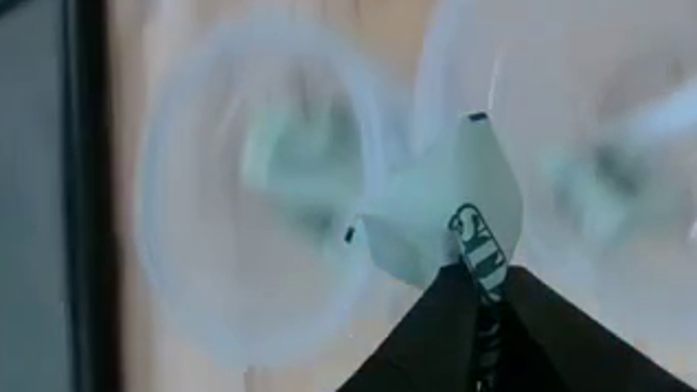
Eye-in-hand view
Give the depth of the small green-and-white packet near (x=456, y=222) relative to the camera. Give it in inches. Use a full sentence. As far as I can tell, the small green-and-white packet near (x=456, y=222) is 4.3 inches from the camera.
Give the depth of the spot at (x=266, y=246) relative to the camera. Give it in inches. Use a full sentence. As far as I can tell, the spot at (x=266, y=246) is 10.2 inches from the camera.
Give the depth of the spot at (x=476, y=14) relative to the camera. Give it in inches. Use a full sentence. As far as I can tell, the spot at (x=476, y=14) is 10.1 inches from the camera.
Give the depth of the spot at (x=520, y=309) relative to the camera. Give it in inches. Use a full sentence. As far as I can tell, the spot at (x=520, y=309) is 3.4 inches from the camera.
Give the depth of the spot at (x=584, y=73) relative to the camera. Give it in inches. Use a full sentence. As far as I can tell, the spot at (x=584, y=73) is 9.0 inches from the camera.
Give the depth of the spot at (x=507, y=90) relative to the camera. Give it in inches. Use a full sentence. As far as I can tell, the spot at (x=507, y=90) is 9.7 inches from the camera.
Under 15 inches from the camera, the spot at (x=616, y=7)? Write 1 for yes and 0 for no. 1
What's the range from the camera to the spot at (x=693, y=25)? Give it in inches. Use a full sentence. The spot at (x=693, y=25) is at a depth of 8.1 inches.
